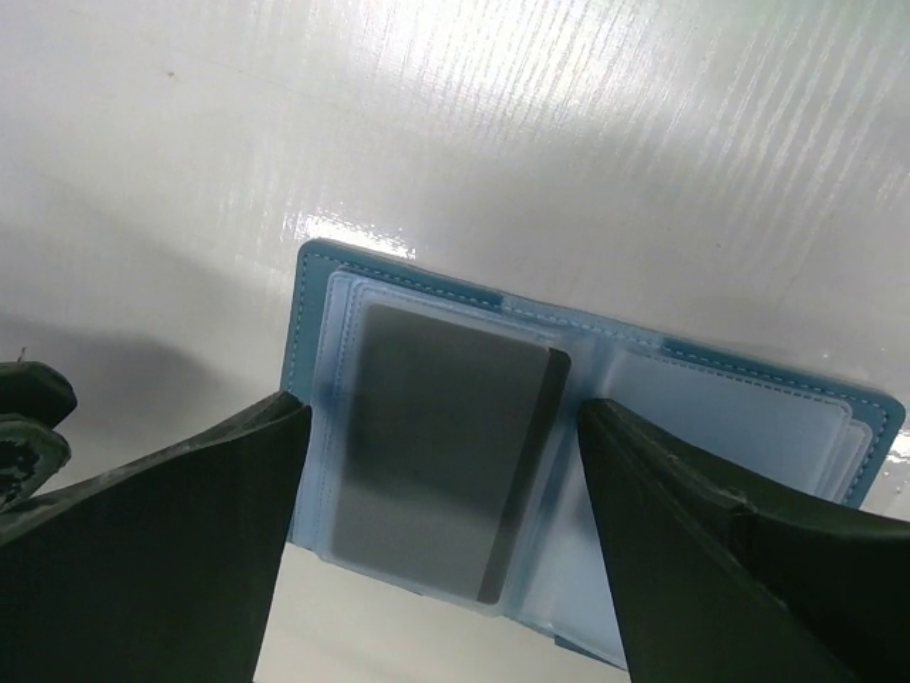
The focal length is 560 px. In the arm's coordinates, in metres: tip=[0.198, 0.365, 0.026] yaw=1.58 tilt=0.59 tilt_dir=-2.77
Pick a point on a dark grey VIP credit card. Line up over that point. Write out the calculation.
Dark grey VIP credit card: at (452, 401)
Going straight down, the gripper lands at: (450, 392)
Error right in the image ≈ 0.001 m
Error up in the image ≈ -0.003 m
Image right, in the arm's axes = (cos(yaw), sin(yaw)) = (cos(1.58), sin(1.58)) = (-0.009, 1.000)
Image up, in the arm's axes = (-sin(yaw), cos(yaw)) = (-1.000, -0.009)
Move = error right · image right + error up · image up = 0.001 · (-0.009, 1.000) + (-0.003) · (-1.000, -0.009) = (0.003, 0.001) m
Goal = tip + move = (0.198, 0.365) + (0.003, 0.001) = (0.201, 0.366) m
Distance to move = √(0.003² + 0.001²) = 0.003 m
Lined up before the move (within 0.02 m)? 0.003 < 0.02, so yes
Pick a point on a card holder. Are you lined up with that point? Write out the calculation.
Card holder: at (444, 490)
Going straight down, the gripper lands at: (450, 392)
Error right in the image ≈ -0.001 m
Error up in the image ≈ -0.032 m
Image right, in the arm's axes = (cos(yaw), sin(yaw)) = (cos(1.58), sin(1.58)) = (-0.009, 1.000)
Image up, in the arm's axes = (-sin(yaw), cos(yaw)) = (-1.000, -0.009)
Move = error right · image right + error up · image up = -0.001 · (-0.009, 1.000) + (-0.032) · (-1.000, -0.009) = (0.032, -0.001) m
Goal = tip + move = (0.198, 0.365) + (0.032, -0.001) = (0.230, 0.364) m
Distance to move = √(0.032² + (-0.001)²) = 0.032 m
Lined up (within 0.02 m)? 0.032 ≥ 0.02, so no
